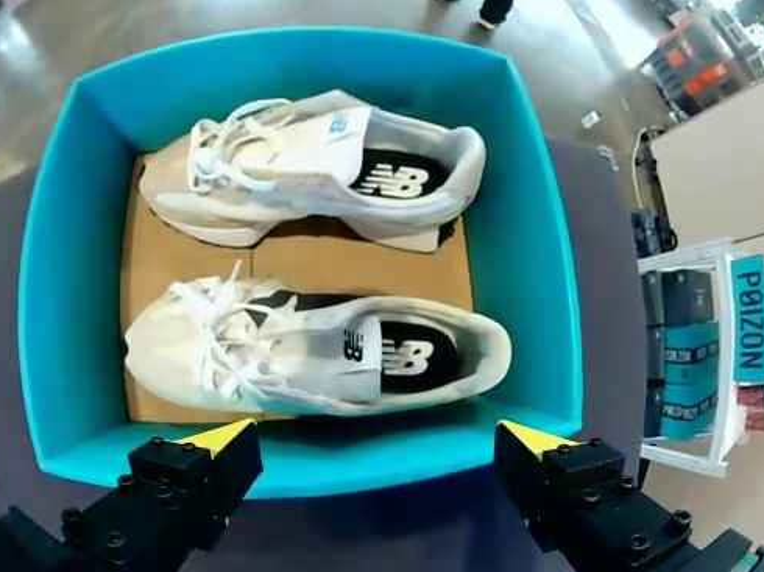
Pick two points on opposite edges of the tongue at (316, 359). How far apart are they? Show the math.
Physical span: about 6.5 cm
Opposite edges: (270, 359), (381, 359)
Apparent span = 381 - 270 = 111 px
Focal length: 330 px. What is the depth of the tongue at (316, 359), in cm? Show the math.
Depth = focal length * physical span / apparent span = 330 * 6.5 / 111 = 19.3 cm
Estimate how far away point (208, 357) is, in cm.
18.7
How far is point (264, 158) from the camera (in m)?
0.19
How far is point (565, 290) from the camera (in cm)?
19.1
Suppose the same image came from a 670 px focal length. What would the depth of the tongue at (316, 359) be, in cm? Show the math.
Depth = focal length * physical span / apparent span = 670 * 6.5 / 111 = 39.2 cm
